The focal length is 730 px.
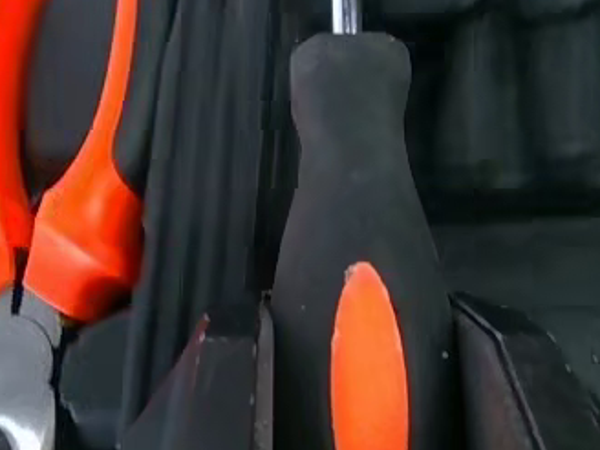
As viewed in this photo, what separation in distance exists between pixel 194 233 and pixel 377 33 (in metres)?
0.049

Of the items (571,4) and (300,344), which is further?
(571,4)

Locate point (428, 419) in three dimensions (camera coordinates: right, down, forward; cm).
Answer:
(1.5, 2.2, 8.2)

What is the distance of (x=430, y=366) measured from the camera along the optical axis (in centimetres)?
8.6

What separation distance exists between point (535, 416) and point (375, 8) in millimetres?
91

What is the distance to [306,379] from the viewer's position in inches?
3.36

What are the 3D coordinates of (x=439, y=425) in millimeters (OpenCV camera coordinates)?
(16, 23, 82)

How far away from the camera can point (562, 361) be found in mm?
80

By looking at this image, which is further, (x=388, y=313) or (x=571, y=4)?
(x=571, y=4)

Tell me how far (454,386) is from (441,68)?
0.209ft

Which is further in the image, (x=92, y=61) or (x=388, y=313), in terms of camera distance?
(x=92, y=61)

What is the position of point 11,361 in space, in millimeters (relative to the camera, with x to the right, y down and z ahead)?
(-51, 24, 125)

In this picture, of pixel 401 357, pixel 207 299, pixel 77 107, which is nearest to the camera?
pixel 401 357

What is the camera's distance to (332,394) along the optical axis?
0.270 feet

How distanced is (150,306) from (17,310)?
0.032m

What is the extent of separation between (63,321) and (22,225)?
22mm

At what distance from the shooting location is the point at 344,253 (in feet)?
0.321

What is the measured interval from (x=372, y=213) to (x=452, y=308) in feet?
0.058

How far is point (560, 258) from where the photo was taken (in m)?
0.111

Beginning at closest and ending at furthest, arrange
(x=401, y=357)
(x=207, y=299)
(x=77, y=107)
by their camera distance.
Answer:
(x=401, y=357) < (x=207, y=299) < (x=77, y=107)

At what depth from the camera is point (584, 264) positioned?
0.361ft

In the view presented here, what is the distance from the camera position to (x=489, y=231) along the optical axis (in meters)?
0.115

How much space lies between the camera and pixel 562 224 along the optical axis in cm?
11.5
